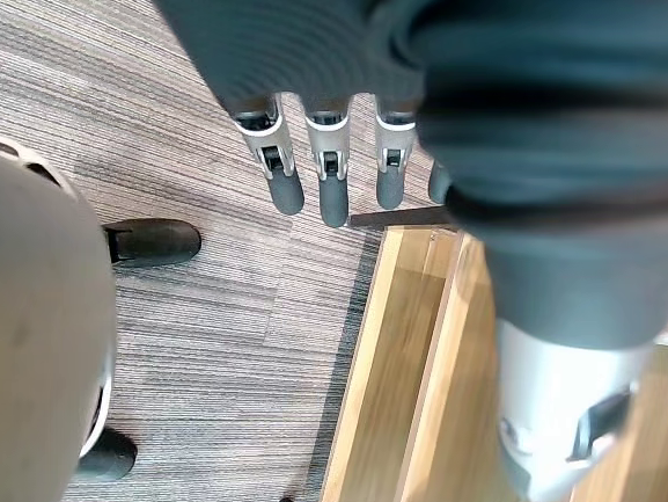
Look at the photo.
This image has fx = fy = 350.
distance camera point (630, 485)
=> 237 mm
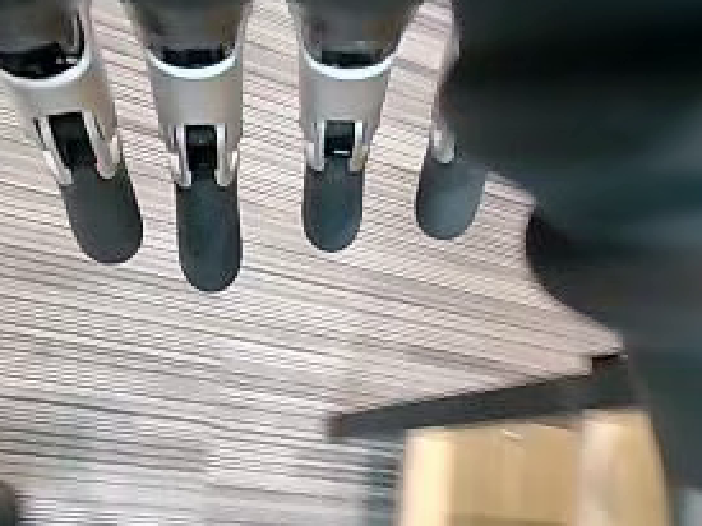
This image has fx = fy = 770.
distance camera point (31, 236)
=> 537 mm
